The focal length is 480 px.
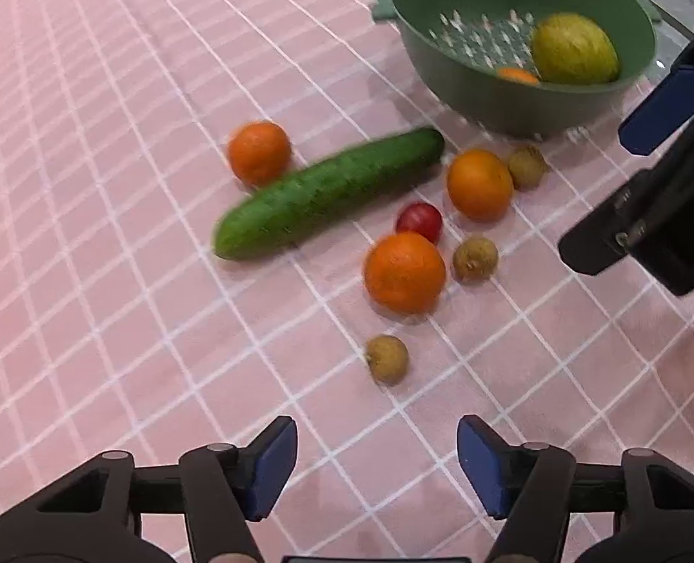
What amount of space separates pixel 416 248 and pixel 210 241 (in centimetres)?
13.9

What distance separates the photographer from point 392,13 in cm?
27.0

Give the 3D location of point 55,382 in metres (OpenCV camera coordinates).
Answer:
(-0.203, 0.066, 0.283)

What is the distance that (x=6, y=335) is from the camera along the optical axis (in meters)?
0.301

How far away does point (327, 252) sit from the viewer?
11.73 inches

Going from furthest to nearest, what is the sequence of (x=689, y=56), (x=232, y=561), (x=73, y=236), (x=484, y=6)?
(x=484, y=6) → (x=73, y=236) → (x=689, y=56) → (x=232, y=561)

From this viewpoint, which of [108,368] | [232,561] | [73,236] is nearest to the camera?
[232,561]

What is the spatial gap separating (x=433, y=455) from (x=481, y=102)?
212 mm

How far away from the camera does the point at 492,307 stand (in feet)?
0.905

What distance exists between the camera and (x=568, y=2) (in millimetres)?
326

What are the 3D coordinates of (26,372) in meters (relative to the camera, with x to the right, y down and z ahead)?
(-0.234, 0.061, 0.288)

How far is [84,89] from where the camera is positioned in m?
0.392

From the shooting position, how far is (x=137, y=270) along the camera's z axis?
30.8 centimetres

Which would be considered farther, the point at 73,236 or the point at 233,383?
the point at 73,236

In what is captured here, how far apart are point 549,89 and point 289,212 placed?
165mm

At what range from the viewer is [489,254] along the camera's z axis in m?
0.265

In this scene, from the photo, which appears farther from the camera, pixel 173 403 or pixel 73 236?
pixel 73 236

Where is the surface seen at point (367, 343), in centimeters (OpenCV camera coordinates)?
(1.1, 3.3, 25.8)

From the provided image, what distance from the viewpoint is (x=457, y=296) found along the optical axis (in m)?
0.280

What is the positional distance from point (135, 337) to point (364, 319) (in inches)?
5.85

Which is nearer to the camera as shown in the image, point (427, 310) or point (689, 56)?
point (689, 56)

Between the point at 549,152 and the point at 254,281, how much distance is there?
222 millimetres

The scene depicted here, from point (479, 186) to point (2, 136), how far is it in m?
0.460
